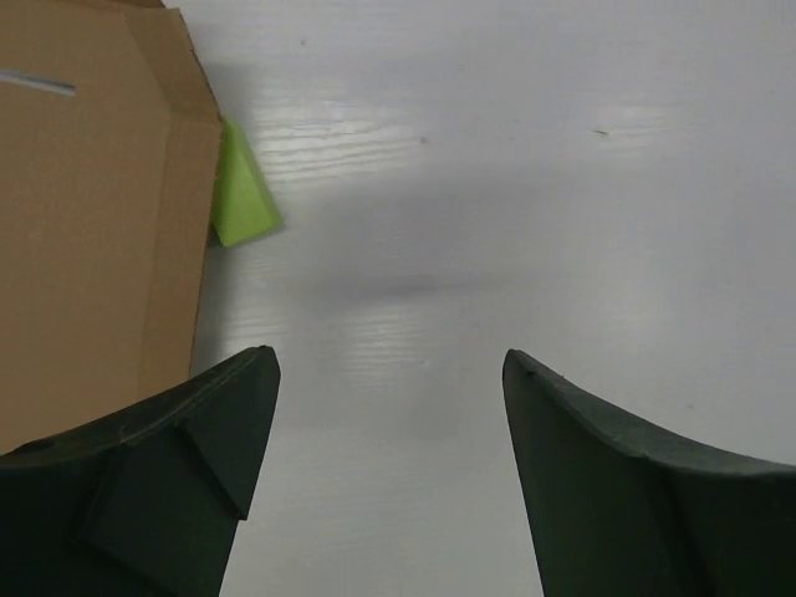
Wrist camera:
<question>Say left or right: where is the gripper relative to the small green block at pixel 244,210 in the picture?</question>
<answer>Right</answer>
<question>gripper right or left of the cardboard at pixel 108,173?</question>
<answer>Right</answer>
